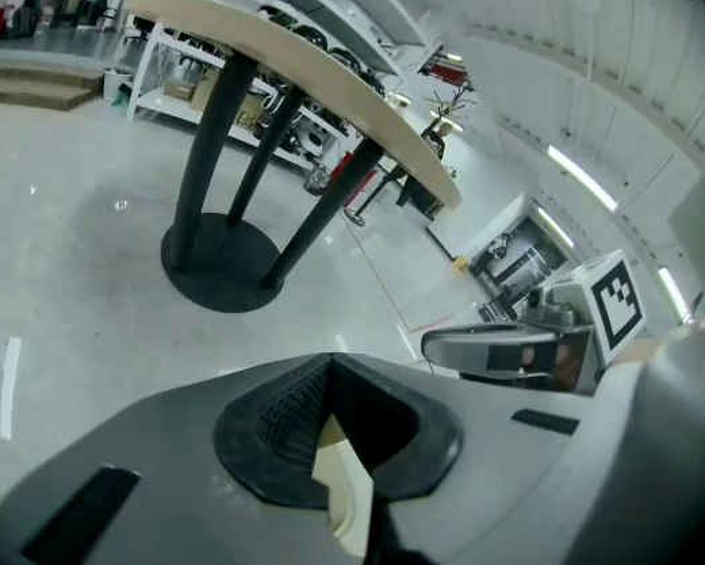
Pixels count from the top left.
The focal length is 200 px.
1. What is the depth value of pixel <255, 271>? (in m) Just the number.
0.85
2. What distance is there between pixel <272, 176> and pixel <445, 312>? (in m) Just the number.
2.28
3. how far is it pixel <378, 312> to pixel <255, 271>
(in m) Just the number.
0.82
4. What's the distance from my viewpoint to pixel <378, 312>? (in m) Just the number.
1.35
